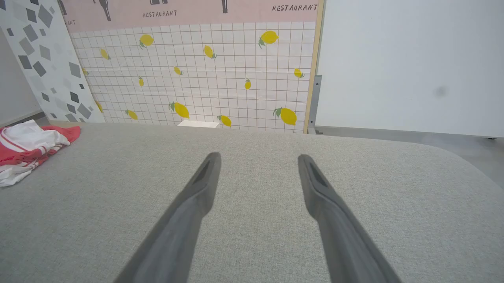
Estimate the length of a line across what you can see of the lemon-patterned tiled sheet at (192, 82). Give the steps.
Real span ≈ 46.4 cm
Opposite edges: (192, 24), (192, 120)
Span in pixels = 120 - 24 = 96 px
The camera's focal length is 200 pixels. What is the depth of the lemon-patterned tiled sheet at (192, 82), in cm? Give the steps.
Depth = focal length · real span / span in pixels = 200 · 46.4 / 96 = 96.7 cm
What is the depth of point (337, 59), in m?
0.967
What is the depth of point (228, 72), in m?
0.919
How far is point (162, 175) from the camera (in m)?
0.339
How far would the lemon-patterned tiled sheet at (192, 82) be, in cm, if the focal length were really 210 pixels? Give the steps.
Depth = focal length · real span / span in pixels = 210 · 46.4 / 96 = 101.5 cm
